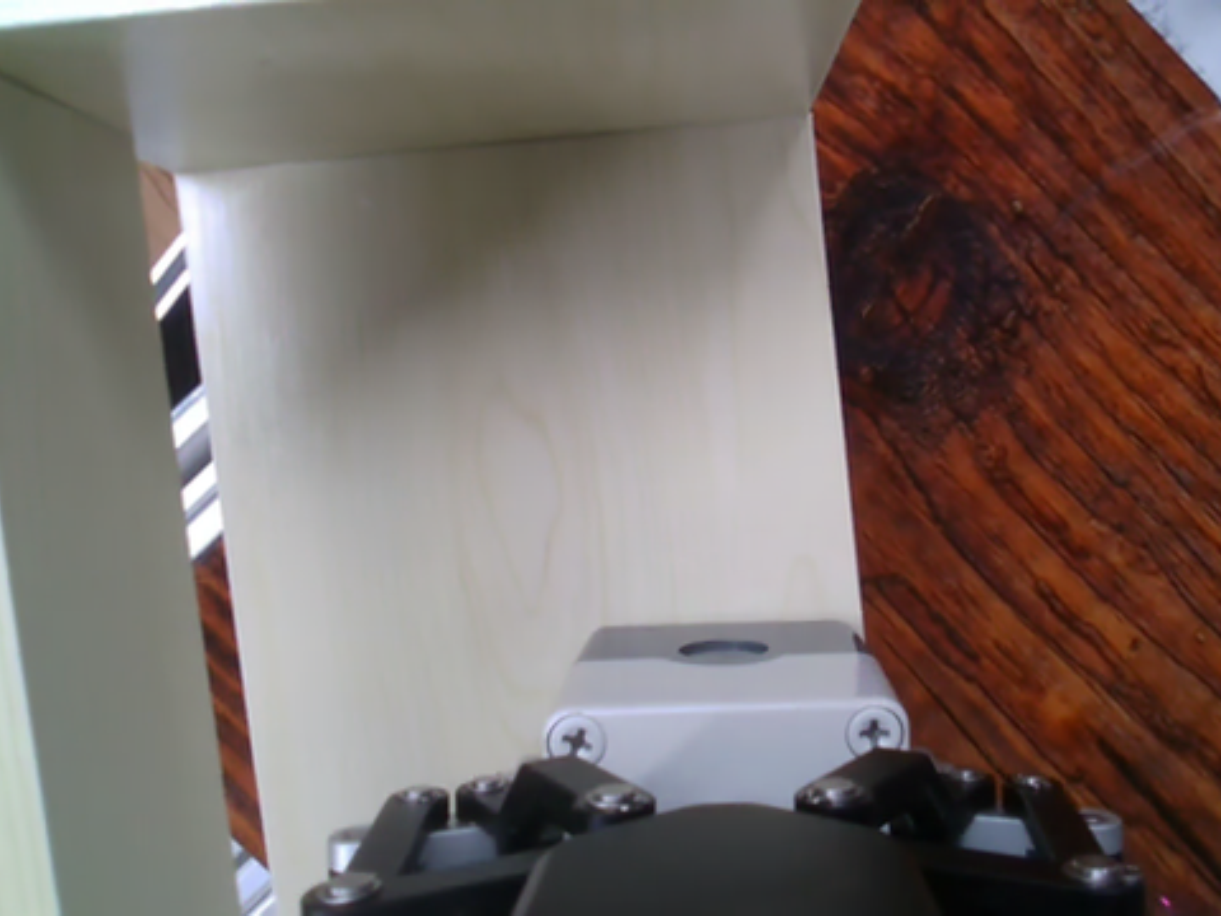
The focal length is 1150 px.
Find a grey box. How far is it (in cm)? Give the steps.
Location: (723, 708)
Endpoints: (549, 718), (903, 710)
Size in pixels = √((903 - 549)² + (718 - 710)²) = 354 px
Actual size ≈ 7.3 cm
Distance = focal length · actual size / size in pixels = 1150 · 7.3 / 354 = 23.7 cm
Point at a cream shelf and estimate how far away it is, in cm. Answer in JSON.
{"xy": [497, 436], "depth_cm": 30.7}
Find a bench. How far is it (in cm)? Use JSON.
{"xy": [1148, 436], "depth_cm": 58.5}
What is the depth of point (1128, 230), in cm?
57.8
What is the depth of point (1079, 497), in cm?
58.5
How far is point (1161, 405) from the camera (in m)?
0.585
